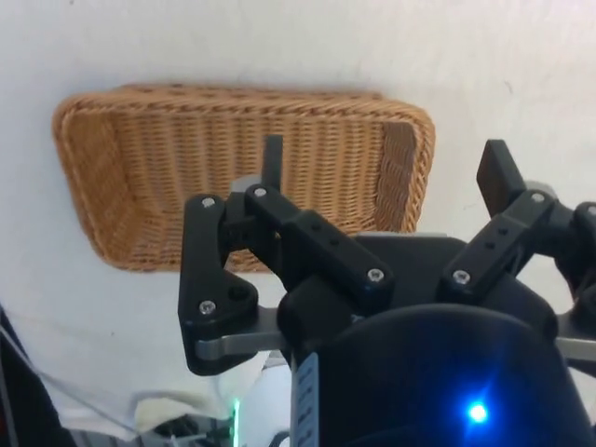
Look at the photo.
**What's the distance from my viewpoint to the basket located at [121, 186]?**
0.523 meters

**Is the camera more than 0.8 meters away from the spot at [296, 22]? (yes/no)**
no

